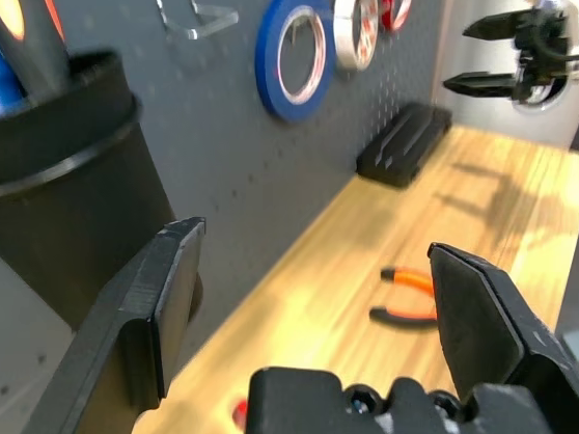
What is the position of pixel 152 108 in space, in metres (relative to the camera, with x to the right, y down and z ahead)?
(-0.093, -0.073, 0.278)

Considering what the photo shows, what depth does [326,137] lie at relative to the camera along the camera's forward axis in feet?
1.551

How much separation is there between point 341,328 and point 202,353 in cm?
14.9

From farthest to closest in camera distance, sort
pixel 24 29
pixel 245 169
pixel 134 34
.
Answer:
pixel 245 169
pixel 134 34
pixel 24 29

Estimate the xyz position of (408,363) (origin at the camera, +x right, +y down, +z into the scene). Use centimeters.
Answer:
(11.4, 14.2, 38.7)

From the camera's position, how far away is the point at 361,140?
55.8 centimetres

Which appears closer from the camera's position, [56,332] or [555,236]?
[56,332]

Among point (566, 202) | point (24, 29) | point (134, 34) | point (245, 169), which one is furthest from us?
point (566, 202)

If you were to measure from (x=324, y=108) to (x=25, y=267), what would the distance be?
1.185 ft

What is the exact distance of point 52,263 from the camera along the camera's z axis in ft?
0.480

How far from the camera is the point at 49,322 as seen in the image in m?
0.255

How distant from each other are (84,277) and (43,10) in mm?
113

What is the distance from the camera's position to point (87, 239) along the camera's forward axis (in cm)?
14.8

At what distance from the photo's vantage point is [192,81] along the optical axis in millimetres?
300

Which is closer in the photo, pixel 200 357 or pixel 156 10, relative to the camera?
pixel 156 10

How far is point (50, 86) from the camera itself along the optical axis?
172mm

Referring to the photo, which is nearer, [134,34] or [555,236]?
[134,34]

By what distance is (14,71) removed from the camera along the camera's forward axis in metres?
0.169

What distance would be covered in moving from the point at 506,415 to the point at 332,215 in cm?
50.5

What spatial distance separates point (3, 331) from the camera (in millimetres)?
234

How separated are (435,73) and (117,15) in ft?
2.035

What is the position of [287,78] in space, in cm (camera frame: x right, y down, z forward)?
(-0.2, -12.7, 37.8)

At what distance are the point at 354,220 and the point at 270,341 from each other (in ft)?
0.670
